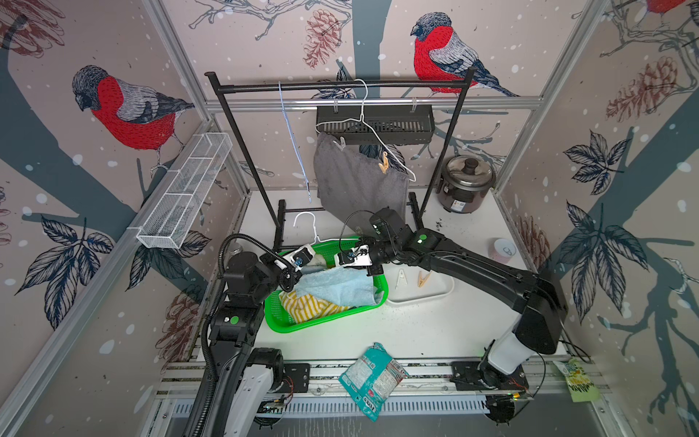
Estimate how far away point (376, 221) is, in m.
0.604
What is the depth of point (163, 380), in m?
0.758
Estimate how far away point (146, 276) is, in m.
0.712
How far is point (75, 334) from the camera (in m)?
0.497
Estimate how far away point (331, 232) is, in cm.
110.6
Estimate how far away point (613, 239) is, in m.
0.679
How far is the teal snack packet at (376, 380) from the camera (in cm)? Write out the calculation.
Endpoints: (355, 399), (396, 360)
Physical span ~ 14.8 cm
Span in the image = sqrt((396 - 355)**2 + (399 - 360)**2) = 57 px
Focal length ~ 260 px
Depth = focal length * physical span / span in the image = 260 * 14.8 / 57 = 67.5 cm
